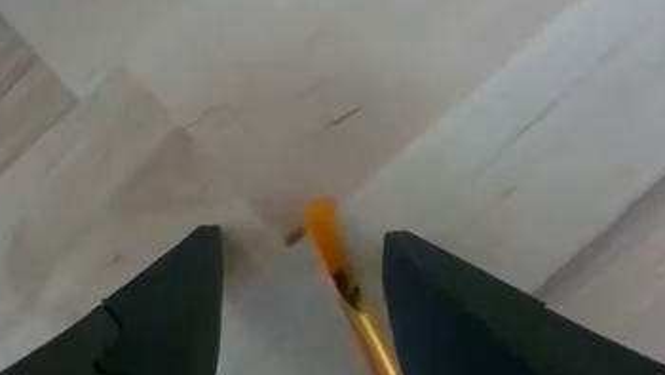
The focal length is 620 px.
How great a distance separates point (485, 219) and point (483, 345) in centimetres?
3.9

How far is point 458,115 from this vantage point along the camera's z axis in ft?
0.343

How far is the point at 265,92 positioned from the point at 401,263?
34 millimetres

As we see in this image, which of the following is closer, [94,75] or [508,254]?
[94,75]

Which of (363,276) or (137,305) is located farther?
(363,276)

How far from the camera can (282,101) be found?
0.098 meters

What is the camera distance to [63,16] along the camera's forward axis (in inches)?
3.46

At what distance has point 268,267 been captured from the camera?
105 mm

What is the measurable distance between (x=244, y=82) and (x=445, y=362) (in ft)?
0.164

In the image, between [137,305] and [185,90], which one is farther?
[185,90]

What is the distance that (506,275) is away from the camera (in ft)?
0.374

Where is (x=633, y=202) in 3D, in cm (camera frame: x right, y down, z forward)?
(5.2, 0.2, 11.5)

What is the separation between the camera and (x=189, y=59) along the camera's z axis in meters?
0.093

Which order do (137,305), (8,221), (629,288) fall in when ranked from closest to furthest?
1. (137,305)
2. (8,221)
3. (629,288)

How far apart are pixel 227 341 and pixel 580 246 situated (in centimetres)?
6.4

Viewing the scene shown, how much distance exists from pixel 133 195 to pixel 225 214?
0.050ft

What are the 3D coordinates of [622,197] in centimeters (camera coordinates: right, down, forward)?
(5.0, 0.1, 11.4)

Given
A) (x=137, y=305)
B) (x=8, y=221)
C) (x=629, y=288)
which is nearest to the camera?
(x=137, y=305)

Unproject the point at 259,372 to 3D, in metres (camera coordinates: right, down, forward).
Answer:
(-0.013, 0.032, 0.109)

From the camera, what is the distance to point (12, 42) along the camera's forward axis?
0.286 ft

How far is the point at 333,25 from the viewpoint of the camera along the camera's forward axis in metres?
0.097

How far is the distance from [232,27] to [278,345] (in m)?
0.055

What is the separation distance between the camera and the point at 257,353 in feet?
0.356
